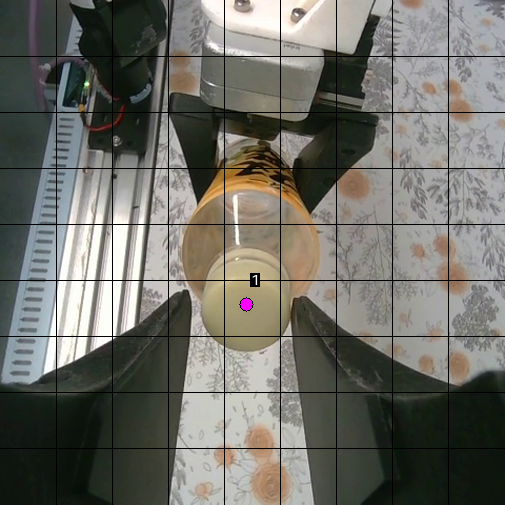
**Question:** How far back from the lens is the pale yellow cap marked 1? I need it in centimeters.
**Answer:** ~13.6 cm

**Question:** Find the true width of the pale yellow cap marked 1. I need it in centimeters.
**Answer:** ~2.9 cm

